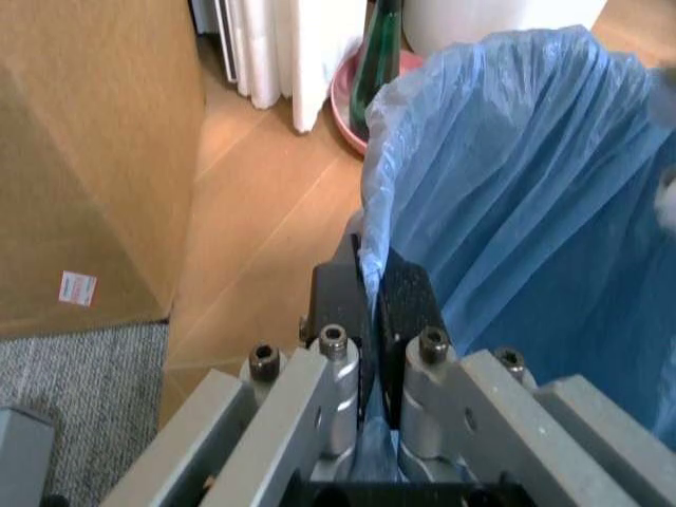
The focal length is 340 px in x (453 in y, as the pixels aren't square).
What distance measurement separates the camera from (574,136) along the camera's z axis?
0.179 m

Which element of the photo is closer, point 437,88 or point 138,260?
point 437,88

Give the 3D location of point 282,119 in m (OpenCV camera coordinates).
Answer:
(-0.086, -0.167, 0.562)

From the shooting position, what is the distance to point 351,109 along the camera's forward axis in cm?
53.3

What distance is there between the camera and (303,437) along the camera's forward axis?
0.238 feet

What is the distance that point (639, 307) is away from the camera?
0.200 meters

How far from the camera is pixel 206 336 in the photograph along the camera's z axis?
1.360 feet

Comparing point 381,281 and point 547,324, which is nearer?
point 381,281

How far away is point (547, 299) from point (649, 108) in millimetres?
104

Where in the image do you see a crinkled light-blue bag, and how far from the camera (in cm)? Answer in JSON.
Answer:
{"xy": [527, 180], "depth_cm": 19.2}

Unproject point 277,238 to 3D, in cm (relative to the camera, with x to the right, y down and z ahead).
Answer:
(-7.9, -1.8, 47.1)

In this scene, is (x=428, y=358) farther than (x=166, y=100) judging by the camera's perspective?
No

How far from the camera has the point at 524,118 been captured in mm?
165

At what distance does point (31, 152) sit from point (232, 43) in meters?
0.333

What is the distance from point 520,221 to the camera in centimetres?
20.5

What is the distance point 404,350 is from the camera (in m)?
0.091

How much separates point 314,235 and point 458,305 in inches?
10.24

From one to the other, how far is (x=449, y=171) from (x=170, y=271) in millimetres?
364
